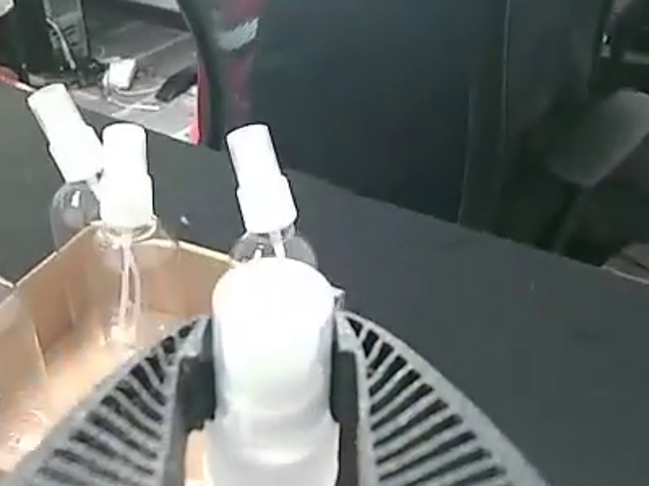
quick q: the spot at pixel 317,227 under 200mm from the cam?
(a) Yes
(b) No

b

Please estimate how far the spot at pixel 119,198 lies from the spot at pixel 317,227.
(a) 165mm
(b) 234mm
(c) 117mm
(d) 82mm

a

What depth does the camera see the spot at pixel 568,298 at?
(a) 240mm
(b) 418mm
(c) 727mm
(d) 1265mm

b

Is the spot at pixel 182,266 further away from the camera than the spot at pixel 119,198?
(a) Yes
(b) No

a

